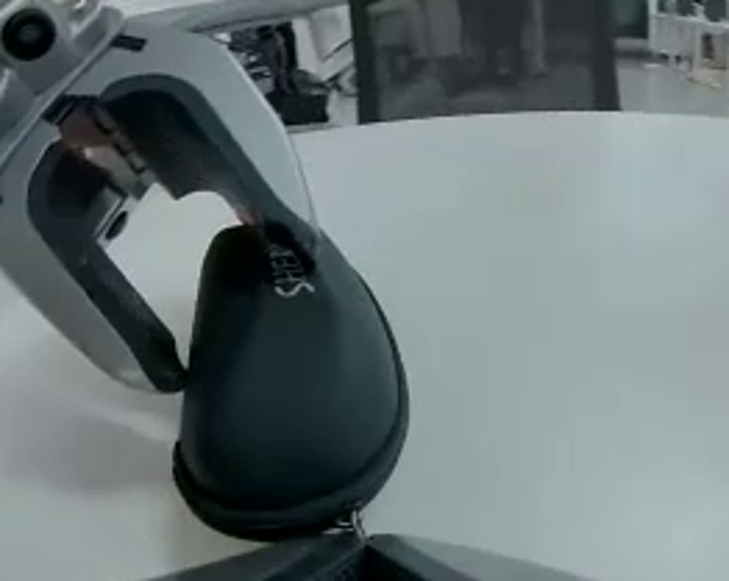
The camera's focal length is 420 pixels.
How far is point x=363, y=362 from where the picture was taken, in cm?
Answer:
11.4
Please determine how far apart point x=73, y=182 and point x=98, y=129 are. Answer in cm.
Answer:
2.5
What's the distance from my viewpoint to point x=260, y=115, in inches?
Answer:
5.3
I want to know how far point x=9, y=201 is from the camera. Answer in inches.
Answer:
4.5
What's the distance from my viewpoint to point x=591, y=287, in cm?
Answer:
21.1
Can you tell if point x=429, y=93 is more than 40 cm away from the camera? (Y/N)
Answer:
Y.
